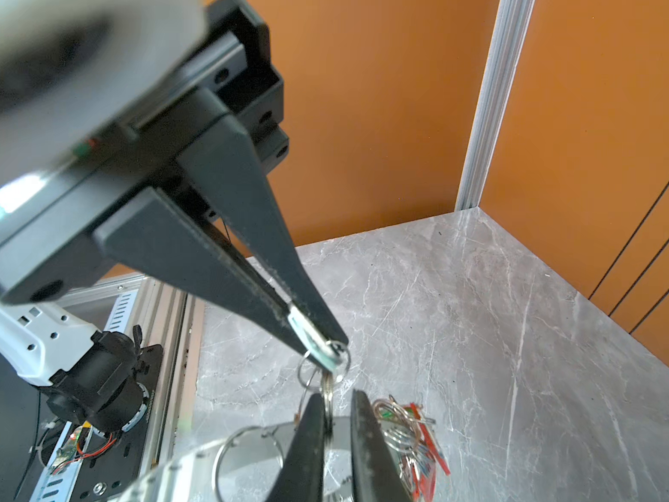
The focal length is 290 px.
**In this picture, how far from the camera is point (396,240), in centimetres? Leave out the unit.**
69.1

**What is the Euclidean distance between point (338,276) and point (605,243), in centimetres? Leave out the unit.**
47.5

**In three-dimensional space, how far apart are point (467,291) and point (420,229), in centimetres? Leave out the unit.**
20.1

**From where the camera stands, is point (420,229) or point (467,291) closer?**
point (467,291)

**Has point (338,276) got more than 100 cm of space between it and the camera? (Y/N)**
N.

